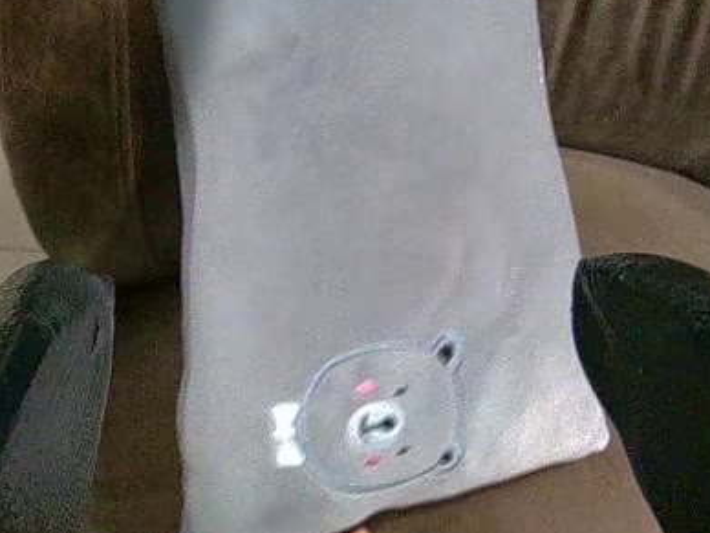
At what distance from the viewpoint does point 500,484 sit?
0.452 meters

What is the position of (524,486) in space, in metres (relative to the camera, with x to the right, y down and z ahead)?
(0.098, 0.129, 0.452)

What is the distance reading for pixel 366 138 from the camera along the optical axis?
350 mm

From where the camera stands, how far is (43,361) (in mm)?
72

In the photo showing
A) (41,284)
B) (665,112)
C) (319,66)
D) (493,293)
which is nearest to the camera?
(41,284)

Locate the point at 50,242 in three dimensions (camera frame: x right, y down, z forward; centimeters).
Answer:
(-19.6, -1.5, 46.1)

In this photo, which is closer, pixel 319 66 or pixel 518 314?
pixel 319 66

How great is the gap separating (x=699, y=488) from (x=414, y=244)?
286mm

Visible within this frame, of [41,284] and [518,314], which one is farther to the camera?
[518,314]

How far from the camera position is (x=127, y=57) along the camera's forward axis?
393 mm

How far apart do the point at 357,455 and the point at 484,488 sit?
0.115 m

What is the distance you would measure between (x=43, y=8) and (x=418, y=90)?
8.09 inches

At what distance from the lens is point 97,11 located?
38.0 cm

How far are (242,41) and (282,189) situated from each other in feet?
0.231

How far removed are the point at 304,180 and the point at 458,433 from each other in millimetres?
152

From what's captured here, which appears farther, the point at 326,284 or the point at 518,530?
the point at 518,530

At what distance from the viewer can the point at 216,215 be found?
0.348 m

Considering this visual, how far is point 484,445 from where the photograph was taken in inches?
15.72

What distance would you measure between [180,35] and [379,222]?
12.9cm

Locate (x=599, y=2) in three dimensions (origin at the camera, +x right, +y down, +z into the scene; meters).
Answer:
(0.190, -0.207, 0.589)

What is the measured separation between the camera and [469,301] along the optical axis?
1.251 ft

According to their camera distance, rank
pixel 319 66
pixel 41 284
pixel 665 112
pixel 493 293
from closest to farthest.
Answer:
pixel 41 284, pixel 319 66, pixel 493 293, pixel 665 112

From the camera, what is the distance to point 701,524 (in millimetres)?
83
